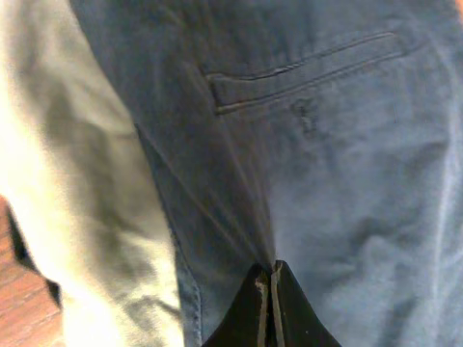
What would it take, sideways and vertically, for the arm to point at the welt pocket at [238, 91]? -> left by 1.4 cm, up by 4.4 cm
What would it take, sideways and vertically, for the arm to point at the beige garment at [63, 143]? -> left by 8.8 cm, up by 2.7 cm
Going 4 cm along the direction the fingers point: short of the beige garment at [63, 143] still? Yes or no? -> yes
How far does the TCP still need to travel forward to reach the level of the welt pocket at [238, 91]? -> 8.3 cm
